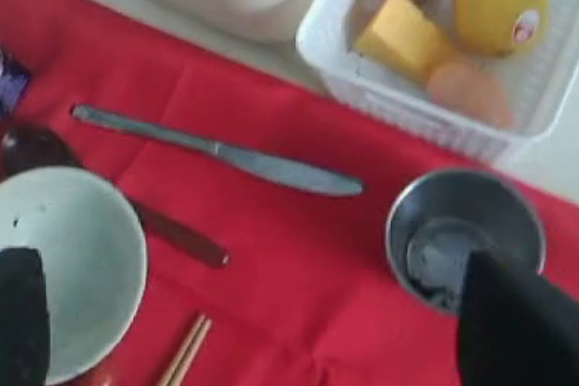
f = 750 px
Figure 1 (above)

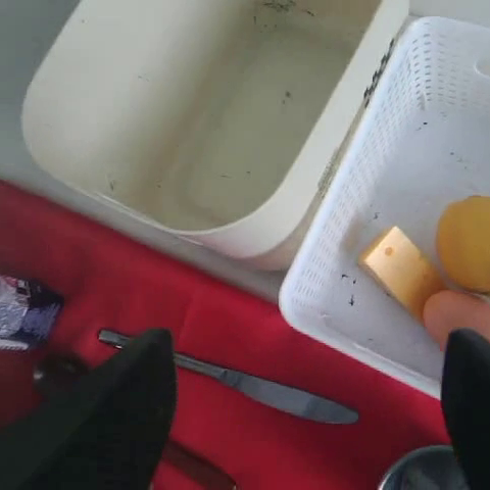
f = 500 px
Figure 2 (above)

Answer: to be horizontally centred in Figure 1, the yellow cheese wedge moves left.
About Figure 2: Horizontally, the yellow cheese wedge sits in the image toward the right.
